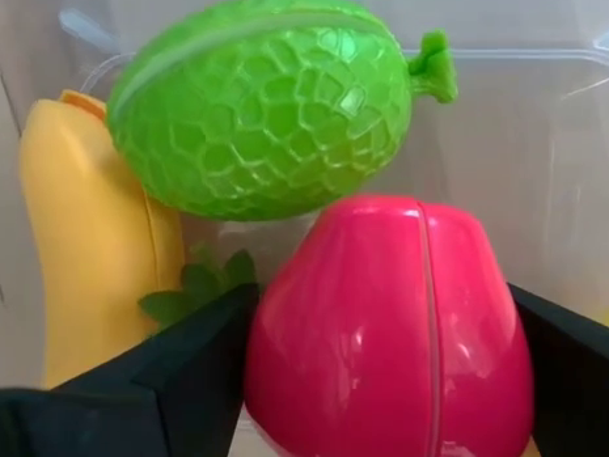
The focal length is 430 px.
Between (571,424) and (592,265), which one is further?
(592,265)

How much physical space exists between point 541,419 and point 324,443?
0.04 metres

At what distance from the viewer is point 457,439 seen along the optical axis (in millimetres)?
66

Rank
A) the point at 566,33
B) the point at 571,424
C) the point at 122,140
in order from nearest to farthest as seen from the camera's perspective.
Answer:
the point at 571,424 → the point at 122,140 → the point at 566,33

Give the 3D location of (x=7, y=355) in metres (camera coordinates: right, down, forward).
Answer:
(-0.102, 0.044, 0.152)

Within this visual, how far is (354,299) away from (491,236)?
0.07 m

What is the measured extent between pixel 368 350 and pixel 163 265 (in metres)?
0.06

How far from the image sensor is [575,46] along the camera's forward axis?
0.12 metres

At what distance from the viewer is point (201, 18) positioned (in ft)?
0.28

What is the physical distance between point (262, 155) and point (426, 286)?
38 millimetres

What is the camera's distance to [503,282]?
0.258 ft

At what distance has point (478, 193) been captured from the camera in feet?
0.40

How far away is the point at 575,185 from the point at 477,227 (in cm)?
6.1

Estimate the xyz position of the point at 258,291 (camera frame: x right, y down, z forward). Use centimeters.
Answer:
(-1.1, 1.5, 10.5)

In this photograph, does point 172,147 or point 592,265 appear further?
point 592,265

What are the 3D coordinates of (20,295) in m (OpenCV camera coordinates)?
(-0.097, 0.023, 0.151)

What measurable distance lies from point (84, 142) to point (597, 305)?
14.5 centimetres

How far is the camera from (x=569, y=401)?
70mm

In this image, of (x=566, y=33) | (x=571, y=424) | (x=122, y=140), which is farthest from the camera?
(x=566, y=33)

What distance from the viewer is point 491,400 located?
0.222 feet

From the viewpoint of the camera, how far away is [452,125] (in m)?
0.12

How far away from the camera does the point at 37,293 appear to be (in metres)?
0.15

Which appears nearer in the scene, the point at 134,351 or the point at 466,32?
the point at 134,351
